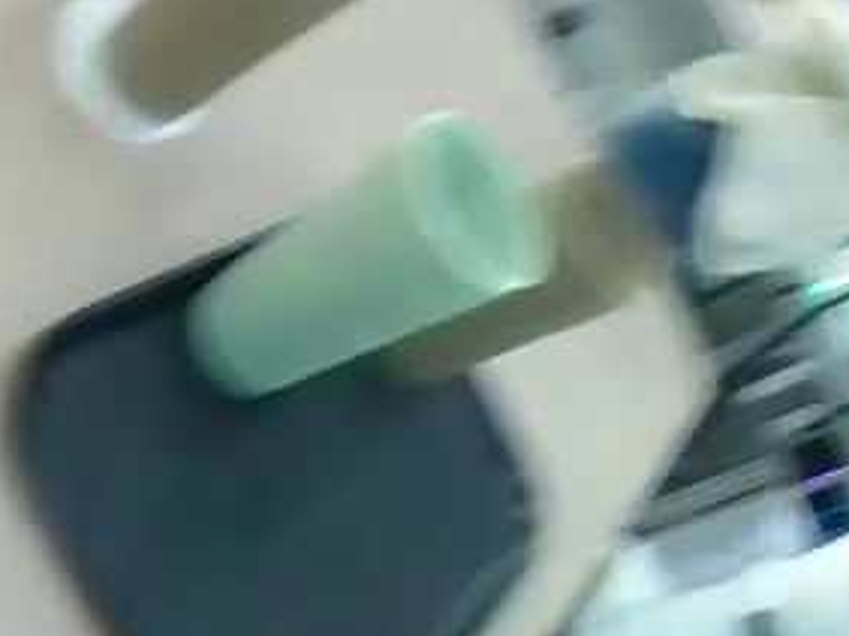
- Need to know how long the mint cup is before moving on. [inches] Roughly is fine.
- 7 in
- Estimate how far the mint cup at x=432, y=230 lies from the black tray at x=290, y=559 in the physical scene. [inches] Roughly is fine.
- 8 in
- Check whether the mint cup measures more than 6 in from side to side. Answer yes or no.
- No
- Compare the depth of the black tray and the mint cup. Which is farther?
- The black tray
